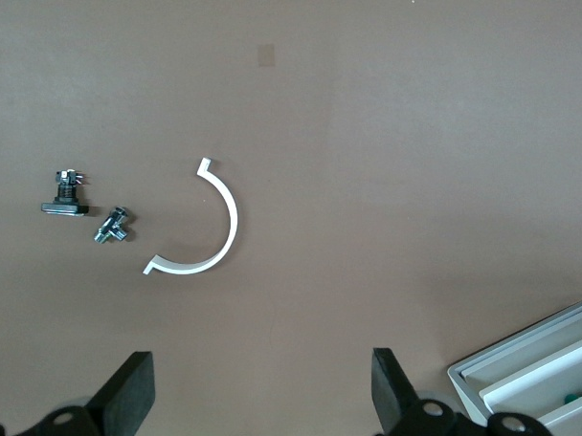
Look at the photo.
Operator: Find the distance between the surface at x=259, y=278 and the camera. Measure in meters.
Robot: 0.577 metres
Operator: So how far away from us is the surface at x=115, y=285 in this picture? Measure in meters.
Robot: 0.571 metres
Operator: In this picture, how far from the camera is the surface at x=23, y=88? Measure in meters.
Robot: 0.513 metres
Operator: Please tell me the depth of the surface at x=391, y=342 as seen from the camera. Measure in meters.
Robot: 0.605 metres
